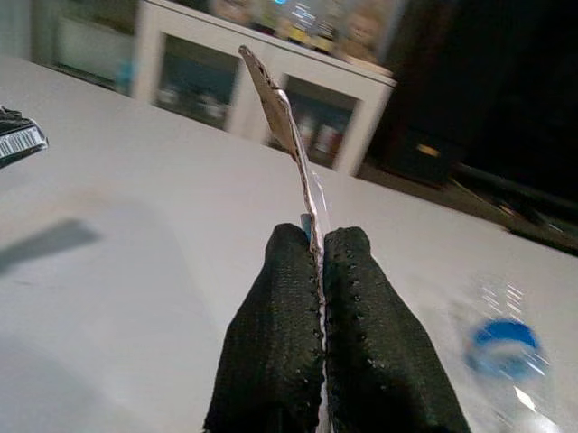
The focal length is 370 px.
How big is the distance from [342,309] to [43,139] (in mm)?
236

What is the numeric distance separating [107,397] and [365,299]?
0.177 meters

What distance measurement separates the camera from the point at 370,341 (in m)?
0.061

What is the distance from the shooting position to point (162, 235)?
0.310 m

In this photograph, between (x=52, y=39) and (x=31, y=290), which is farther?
(x=52, y=39)

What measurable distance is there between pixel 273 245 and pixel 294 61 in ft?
3.401

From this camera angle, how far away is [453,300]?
0.328m

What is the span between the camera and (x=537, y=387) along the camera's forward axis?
0.265 metres

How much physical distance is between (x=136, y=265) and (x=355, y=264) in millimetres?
236

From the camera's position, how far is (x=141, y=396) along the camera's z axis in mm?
190

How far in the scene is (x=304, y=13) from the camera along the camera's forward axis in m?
1.050

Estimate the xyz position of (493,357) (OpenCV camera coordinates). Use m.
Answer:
(0.157, 0.111, 0.279)

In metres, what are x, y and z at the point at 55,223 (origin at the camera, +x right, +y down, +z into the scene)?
(-0.186, 0.008, 0.290)

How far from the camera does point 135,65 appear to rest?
1029 millimetres

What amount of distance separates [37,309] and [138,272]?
6.5 centimetres

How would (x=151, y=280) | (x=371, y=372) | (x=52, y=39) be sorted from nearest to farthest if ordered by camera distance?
(x=371, y=372) < (x=151, y=280) < (x=52, y=39)

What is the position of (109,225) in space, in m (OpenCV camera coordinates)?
(-0.150, 0.010, 0.306)

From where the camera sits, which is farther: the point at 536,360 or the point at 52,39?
the point at 52,39

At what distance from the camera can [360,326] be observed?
0.206 feet

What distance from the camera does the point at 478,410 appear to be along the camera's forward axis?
23.8cm

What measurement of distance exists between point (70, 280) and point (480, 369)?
296mm

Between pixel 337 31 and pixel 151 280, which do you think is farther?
pixel 337 31

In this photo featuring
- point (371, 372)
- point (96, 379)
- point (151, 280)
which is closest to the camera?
point (371, 372)
